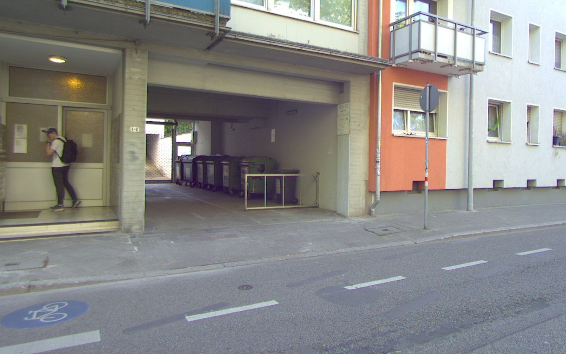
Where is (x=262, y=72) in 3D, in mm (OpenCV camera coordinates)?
(-477, -2387, 9350)

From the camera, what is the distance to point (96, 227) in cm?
769

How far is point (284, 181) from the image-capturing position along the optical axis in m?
12.4

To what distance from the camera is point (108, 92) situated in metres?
9.67

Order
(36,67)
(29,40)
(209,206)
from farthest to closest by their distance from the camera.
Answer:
(209,206)
(36,67)
(29,40)

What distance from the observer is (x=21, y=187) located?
355 inches

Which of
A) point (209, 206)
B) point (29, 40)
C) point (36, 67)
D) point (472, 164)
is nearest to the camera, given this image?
point (29, 40)

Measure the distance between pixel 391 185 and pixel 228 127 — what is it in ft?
31.7

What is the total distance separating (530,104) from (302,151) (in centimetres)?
858

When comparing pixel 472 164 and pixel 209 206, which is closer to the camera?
pixel 209 206

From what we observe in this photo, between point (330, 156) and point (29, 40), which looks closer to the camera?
point (29, 40)

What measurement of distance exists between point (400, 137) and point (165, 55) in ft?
20.5

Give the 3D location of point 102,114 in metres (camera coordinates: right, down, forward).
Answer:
(-4.30, -1.43, 9.63)

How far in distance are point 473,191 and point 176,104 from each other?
9.98m

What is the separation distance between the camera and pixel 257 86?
933 centimetres

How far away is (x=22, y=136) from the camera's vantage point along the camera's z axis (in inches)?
353

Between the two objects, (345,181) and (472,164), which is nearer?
(345,181)

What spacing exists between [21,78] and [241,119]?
8.80m

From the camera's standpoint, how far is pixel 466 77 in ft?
38.3

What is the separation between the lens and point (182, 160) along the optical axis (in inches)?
753

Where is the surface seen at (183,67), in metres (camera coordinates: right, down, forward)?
(-2.12, -2.25, 8.52)

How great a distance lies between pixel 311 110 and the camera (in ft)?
38.5

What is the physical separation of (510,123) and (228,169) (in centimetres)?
990
